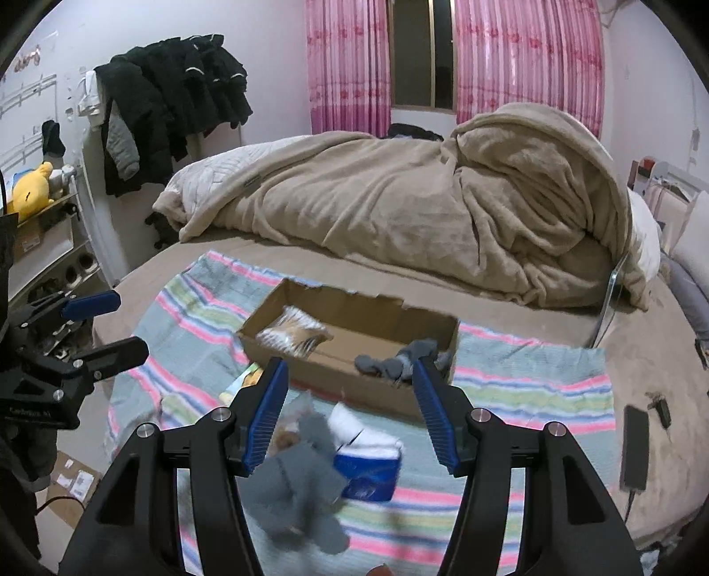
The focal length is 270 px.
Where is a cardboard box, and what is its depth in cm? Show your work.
Location: (377, 327)
Edges: (331, 399), (360, 293)
Span in pixels = √((360 - 331)² + (399 - 293)²) = 110 px
Actual span ≈ 14.3 cm
Distance from the camera = focal length × actual span / span in pixels = 270 × 14.3 / 110 = 35.1 cm
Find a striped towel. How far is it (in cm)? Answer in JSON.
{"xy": [532, 383], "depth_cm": 30.4}
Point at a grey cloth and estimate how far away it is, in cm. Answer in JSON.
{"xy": [289, 495], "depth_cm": 18.2}
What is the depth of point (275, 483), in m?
0.185
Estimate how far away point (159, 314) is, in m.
0.403
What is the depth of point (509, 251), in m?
0.468
